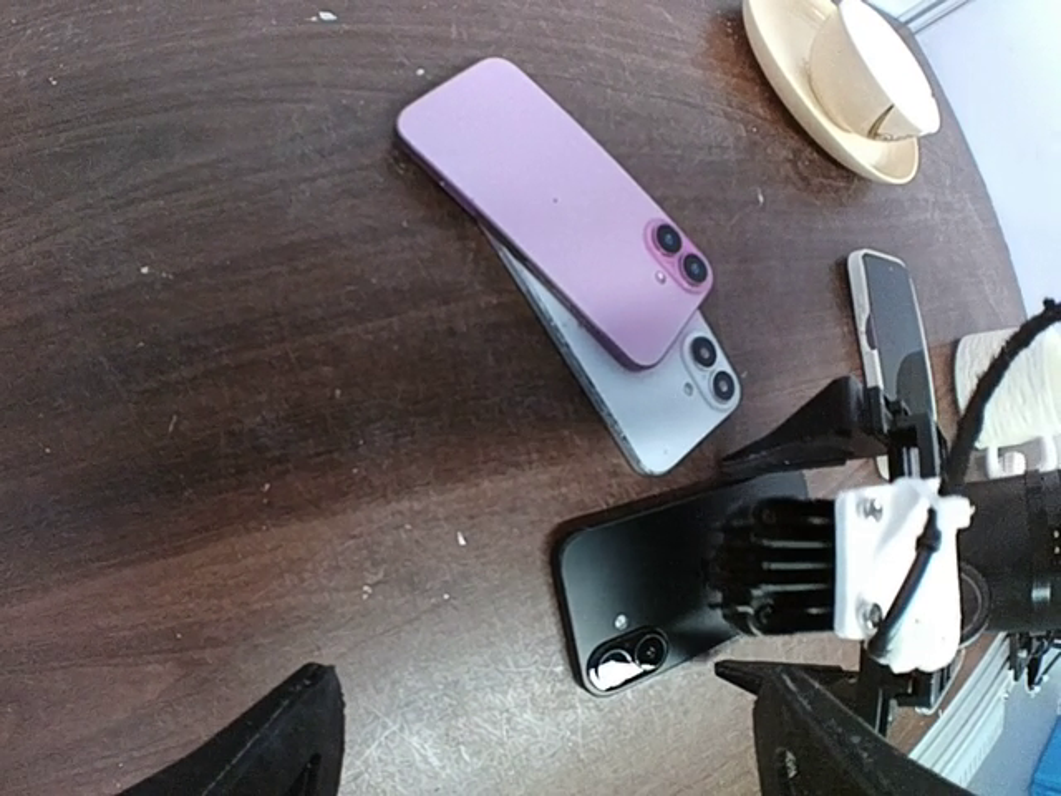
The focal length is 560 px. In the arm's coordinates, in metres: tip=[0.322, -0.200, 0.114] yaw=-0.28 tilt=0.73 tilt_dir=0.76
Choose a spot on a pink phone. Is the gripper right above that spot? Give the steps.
Pink phone: at (503, 148)
Spot straight below the gripper: (427, 614)
Gap right in the picture ≈ 0.016 m
Gap up in the picture ≈ 0.179 m
Picture right, in the arm's axes = (cos(yaw), sin(yaw)) = (cos(-0.28), sin(-0.28)) = (0.961, -0.276)
Picture up, in the arm's axes = (-sin(yaw), cos(yaw)) = (0.276, 0.961)
Move = gap right × picture right + gap up × picture up = 0.016 × (0.961, -0.276) + 0.179 × (0.276, 0.961) = (0.065, 0.168) m
New position = tip + move = (0.322, -0.200) + (0.065, 0.168) = (0.387, -0.032) m
Distance to move = √(0.065² + 0.168²) = 0.180 m
Lined up (within 0.02 m)? 0.180 ≥ 0.02, so no
